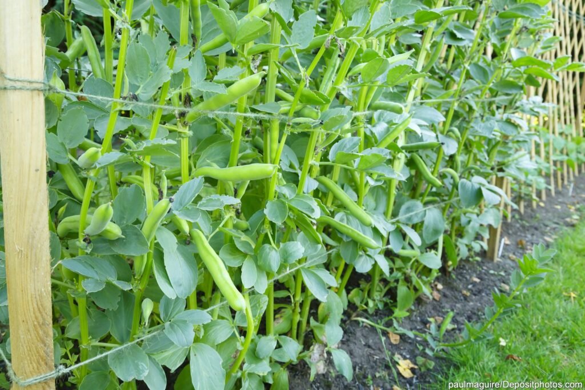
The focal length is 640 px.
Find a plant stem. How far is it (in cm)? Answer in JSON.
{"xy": [246, 339], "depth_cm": 108.7}
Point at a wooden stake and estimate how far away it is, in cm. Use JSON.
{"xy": [498, 229], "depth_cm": 213.2}
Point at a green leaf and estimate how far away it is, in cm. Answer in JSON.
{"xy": [177, 263], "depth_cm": 95.6}
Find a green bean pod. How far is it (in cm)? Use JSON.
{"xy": [238, 172], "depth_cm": 97.3}
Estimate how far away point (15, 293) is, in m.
0.895
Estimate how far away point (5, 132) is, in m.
0.861
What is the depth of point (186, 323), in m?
0.951
